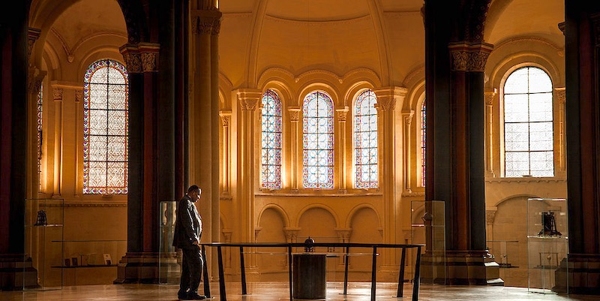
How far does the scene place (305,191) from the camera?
3091cm

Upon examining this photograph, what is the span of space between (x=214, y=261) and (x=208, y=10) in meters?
6.04

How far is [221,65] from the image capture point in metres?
29.5

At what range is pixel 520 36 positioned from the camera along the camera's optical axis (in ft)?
92.5

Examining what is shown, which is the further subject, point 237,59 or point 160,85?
point 237,59

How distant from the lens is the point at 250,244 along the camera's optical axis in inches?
527

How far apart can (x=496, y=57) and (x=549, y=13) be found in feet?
7.44

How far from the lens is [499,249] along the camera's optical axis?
23.2 metres

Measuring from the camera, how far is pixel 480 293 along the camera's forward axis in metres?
15.9

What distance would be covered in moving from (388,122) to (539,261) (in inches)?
569

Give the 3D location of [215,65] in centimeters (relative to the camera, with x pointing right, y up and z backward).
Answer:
(-205, 205, -2306)

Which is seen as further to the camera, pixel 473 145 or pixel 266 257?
pixel 266 257

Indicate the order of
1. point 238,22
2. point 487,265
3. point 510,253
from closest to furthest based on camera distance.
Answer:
point 487,265 < point 510,253 < point 238,22

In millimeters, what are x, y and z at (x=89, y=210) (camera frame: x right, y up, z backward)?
(-6130, -1748, -27719)

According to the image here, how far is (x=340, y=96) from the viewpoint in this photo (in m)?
31.0

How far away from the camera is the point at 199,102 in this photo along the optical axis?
74.1ft

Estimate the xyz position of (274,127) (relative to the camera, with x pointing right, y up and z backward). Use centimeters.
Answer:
(-82, 74, -3120)

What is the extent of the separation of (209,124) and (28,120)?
15.2ft

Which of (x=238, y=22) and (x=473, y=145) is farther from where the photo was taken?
(x=238, y=22)

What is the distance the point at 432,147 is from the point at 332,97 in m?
12.3

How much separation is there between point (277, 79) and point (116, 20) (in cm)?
551

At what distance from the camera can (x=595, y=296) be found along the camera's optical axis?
14.8m

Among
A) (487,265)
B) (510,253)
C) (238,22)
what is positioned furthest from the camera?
(238,22)
